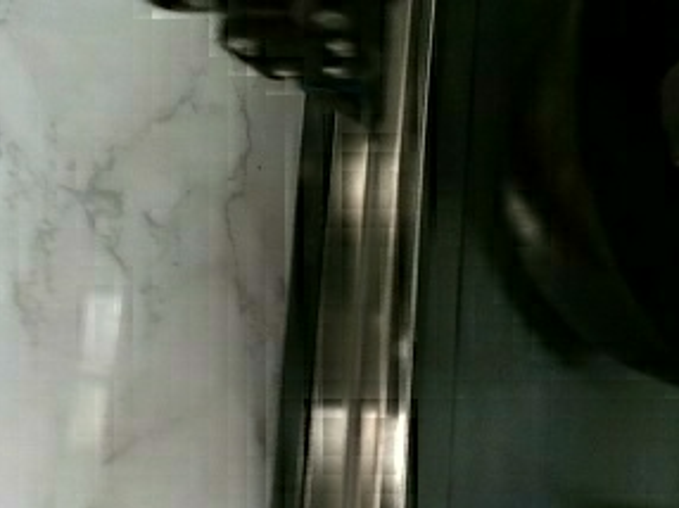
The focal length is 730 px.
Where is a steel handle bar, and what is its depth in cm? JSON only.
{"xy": [366, 295], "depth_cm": 22.5}
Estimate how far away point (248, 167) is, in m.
0.256
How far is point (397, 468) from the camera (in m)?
0.226
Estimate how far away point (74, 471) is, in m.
0.221
